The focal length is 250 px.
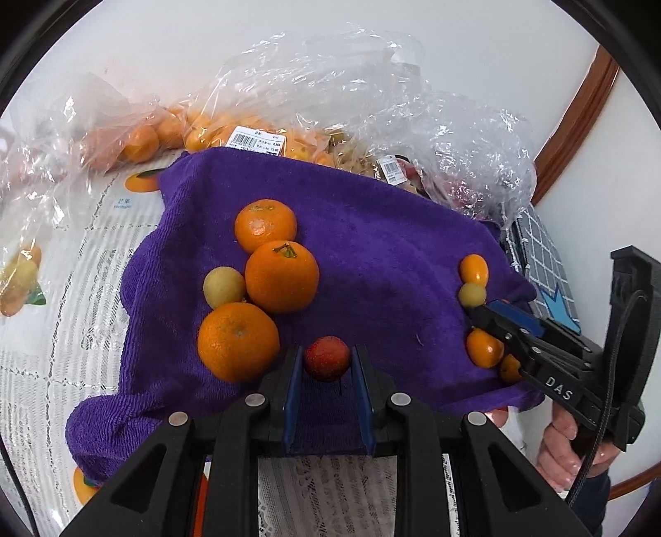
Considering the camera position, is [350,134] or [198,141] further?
[350,134]

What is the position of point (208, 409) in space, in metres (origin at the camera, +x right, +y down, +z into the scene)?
(-0.056, 0.059, 0.102)

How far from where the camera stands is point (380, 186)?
228mm

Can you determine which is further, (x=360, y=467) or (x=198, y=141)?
(x=198, y=141)

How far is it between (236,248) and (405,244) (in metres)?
0.157

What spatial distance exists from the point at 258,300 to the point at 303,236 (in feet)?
0.265

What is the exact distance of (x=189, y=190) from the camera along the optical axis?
0.144 metres

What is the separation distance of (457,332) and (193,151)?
0.310m

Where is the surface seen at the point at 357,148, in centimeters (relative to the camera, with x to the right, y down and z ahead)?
(3.6, -15.8, 25.9)

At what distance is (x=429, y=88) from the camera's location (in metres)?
0.254

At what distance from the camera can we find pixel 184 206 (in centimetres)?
13.7

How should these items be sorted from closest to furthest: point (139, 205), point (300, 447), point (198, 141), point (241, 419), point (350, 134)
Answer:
point (241, 419) → point (300, 447) → point (139, 205) → point (198, 141) → point (350, 134)

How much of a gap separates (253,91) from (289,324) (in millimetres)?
252

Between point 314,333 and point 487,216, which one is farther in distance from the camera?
point 487,216

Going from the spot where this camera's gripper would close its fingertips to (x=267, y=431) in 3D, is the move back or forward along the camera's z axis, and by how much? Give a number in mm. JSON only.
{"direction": "back", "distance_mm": 62}

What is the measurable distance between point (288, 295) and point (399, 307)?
0.094 metres

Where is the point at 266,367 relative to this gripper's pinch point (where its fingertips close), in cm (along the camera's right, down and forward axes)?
(-2.8, 0.3, -1.7)

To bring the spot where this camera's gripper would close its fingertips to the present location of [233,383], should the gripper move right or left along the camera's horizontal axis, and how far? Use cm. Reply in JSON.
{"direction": "left", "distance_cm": 4.7}

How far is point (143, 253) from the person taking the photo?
108mm

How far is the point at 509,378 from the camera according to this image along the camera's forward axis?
17.2 cm

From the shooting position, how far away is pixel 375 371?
9.6 cm

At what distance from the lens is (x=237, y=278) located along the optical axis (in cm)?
13.3

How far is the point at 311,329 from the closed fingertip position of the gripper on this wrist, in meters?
0.026

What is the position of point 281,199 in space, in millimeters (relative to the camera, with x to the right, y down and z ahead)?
(-38, -73, 203)

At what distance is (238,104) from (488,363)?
0.349 meters

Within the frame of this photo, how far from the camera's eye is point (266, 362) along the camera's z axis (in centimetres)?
11.3

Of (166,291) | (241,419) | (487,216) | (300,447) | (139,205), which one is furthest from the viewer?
(487,216)
